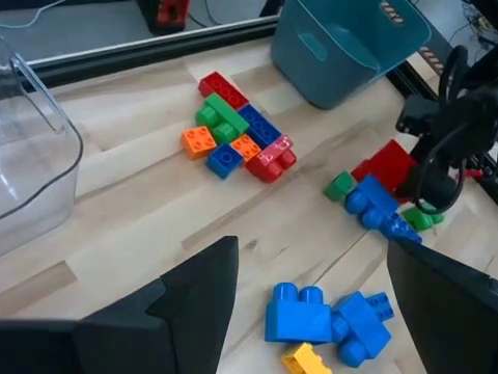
Which of the larger blue block seen at (360,334) or the blue two-stud block seen at (224,159) leaves more empty space between itself and the top of the image? -> the larger blue block
Which way, right or left in the camera view, would the blue two-stud block seen at (224,159) need to slide to close the horizontal gap with the small yellow block seen at (305,357)? -> right
If you kept only the pixel columns with index above width / 2, would the larger blue block seen at (360,334) still be visible? -> yes
Suppose the arm on whichever side of the frame is closer handles the larger blue block seen at (360,334). Is that the left-side arm? -> no
